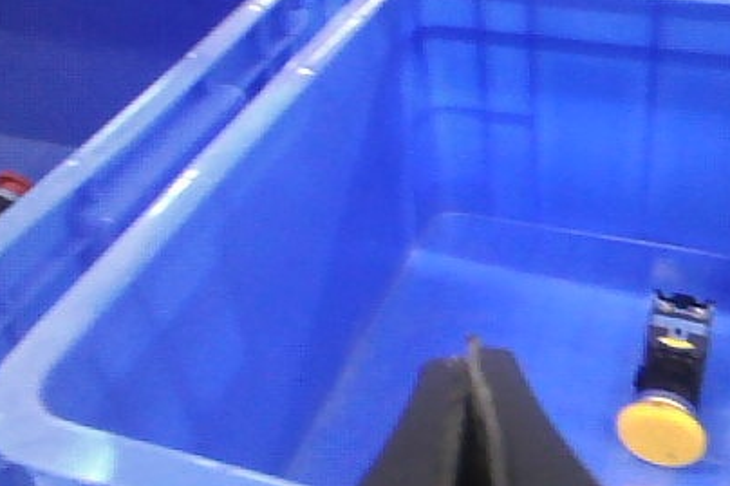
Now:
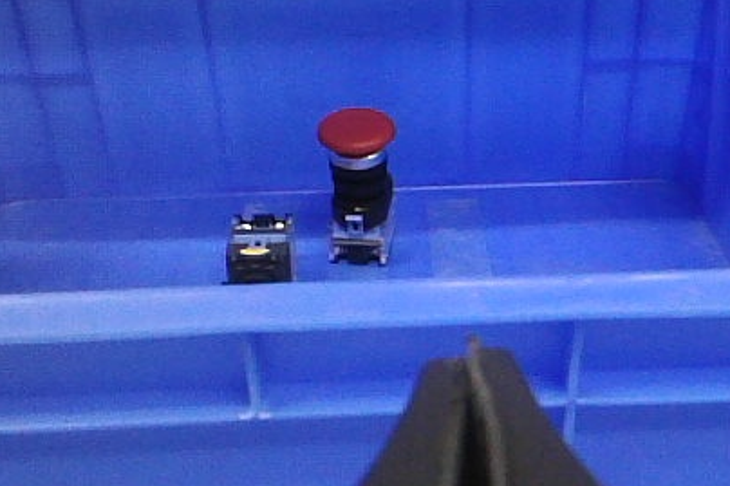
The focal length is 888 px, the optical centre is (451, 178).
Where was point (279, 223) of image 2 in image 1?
[698, 307]
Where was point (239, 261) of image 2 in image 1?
[659, 349]
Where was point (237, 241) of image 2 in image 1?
[657, 323]
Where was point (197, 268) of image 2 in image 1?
[608, 323]
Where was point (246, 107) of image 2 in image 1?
[676, 168]
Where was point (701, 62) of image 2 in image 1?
out of view
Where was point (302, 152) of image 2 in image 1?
[724, 218]
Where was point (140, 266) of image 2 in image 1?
[553, 307]
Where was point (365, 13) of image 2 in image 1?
out of view
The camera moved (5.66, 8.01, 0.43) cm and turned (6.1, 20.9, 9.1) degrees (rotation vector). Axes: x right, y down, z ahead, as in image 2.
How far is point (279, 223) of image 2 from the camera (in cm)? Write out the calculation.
Same point in image 1: (698, 307)
Lens distortion: small
Corrected for the turn = (698, 307) rotated by (-6.1, -20.9, -9.1) degrees = (395, 385)
Shift in y = 385 - 223 = 162 px
Pixels from centre = 385 - 178 = 207 px
Depth = (focal length * move down - pixels from centre * move ahead) / shift = (888 * 8.01 - 207 * 0.43) / 162 = (7112.88 - 89.01) / 162 = 7023.87 / 162 = 43.4 cm
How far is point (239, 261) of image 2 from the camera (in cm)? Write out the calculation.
Same point in image 1: (659, 349)
Lens distortion: small
Corrected for the turn = (659, 349) rotated by (-6.1, -20.9, -9.1) degrees = (365, 435)
Shift in y = 435 - 261 = 174 px
Pixels from centre = 435 - 178 = 257 px
Depth = (focal length * move down - pixels from centre * move ahead) / shift = (888 * 8.01 - 257 * 0.43) / 174 = (7112.88 - 110.51) / 174 = 7002.37 / 174 = 40.2 cm
